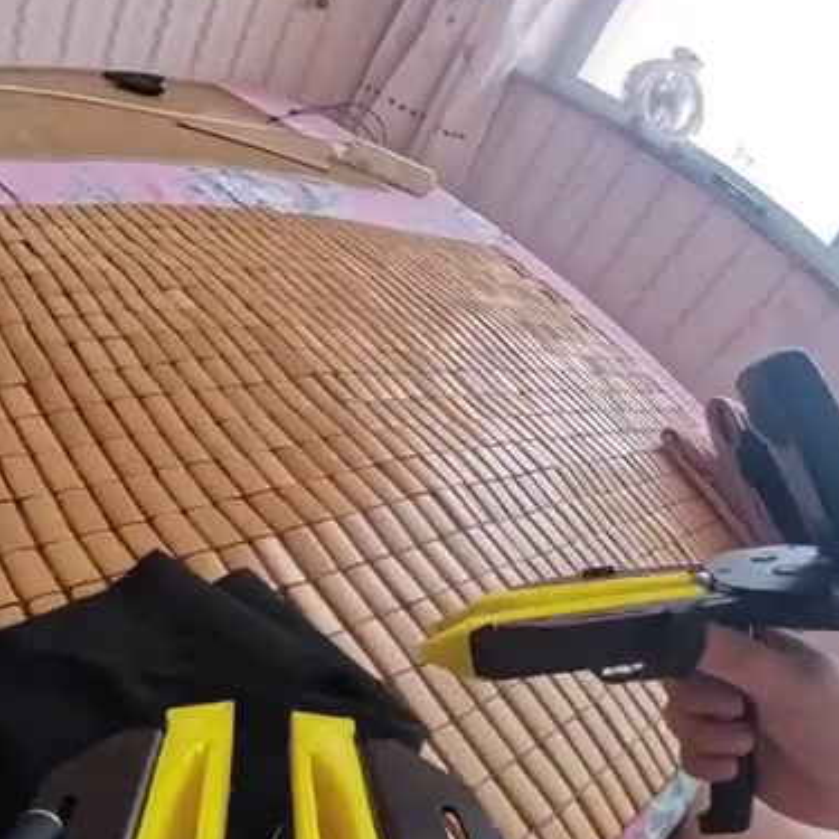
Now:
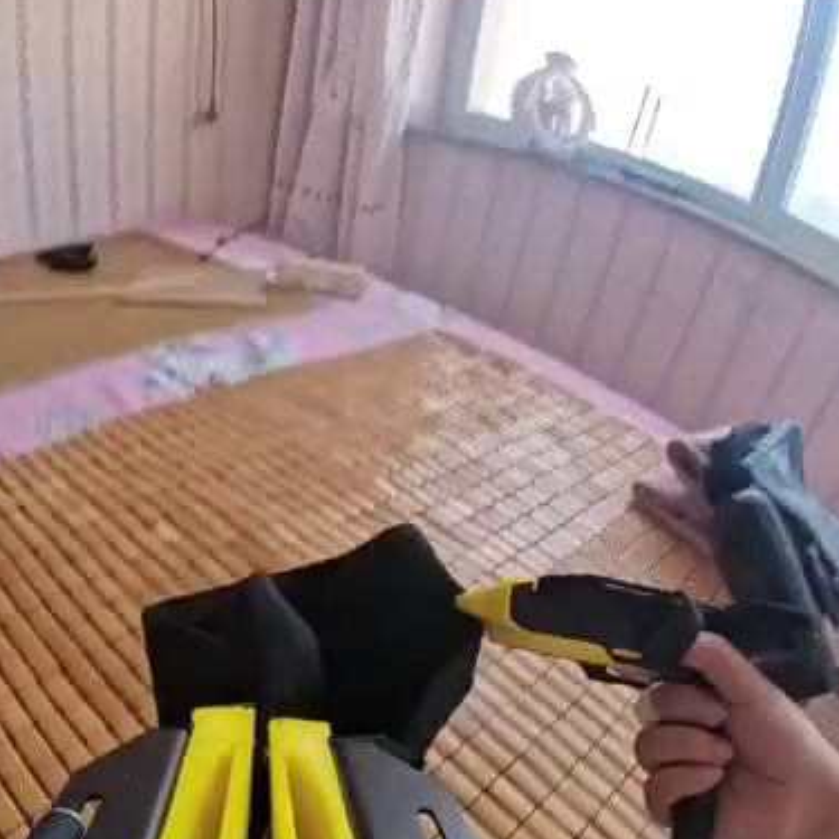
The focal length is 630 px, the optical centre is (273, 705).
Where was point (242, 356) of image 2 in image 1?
[295, 197]
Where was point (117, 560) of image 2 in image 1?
[120, 307]
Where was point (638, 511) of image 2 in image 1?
[664, 454]
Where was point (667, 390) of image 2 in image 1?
[703, 378]
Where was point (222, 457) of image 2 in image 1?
[256, 261]
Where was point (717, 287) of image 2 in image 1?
[773, 307]
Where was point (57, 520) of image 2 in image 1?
[63, 260]
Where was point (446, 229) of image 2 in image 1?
[519, 177]
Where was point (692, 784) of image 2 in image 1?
moved
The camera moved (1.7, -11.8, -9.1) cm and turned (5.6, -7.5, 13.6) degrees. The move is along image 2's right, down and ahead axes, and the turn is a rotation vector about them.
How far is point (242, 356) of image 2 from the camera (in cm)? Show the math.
Same point in image 1: (295, 197)
Lens distortion: too large to triangulate
Depth by eye ≈ 91.7 cm
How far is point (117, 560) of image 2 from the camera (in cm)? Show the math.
Same point in image 1: (120, 307)
Lens distortion: too large to triangulate
Depth by eye ≈ 61.3 cm
